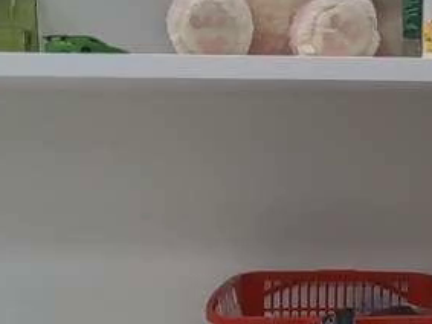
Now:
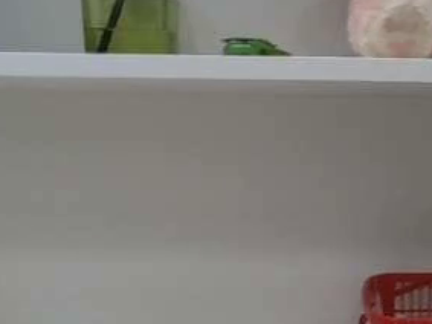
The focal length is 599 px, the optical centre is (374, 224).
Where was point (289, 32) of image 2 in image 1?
[150, 30]
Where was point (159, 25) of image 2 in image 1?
[15, 23]
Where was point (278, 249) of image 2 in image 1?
[148, 248]
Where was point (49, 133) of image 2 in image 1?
out of view
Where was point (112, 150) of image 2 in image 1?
out of view
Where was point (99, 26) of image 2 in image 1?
out of view
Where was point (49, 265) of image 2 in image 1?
out of view
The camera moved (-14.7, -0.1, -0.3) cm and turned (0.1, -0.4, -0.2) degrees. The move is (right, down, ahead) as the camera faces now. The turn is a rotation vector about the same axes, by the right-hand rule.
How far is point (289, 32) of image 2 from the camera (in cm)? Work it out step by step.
Match in image 1: (150, 30)
Lens distortion: small
Without the rotation = (150, 30) rotated by (-0.1, 0.4, 0.2) degrees = (156, 31)
Parallax in x = 156 - 289 = -133 px
Pixels from centre = 156 - 374 = -218 px
Depth = (focal length * move right - pixels from centre * move ahead) / parallax = (599 * (-14.7) - (-218) * (-0.3)) / (-133) = (-8805.3 - 65.4) / (-133) = -8870.7 / (-133) = 66.7 cm
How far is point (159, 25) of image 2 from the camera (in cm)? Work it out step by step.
Match in image 1: (15, 23)
Lens distortion: too large to triangulate
Estimated depth ≈ 61.9 cm
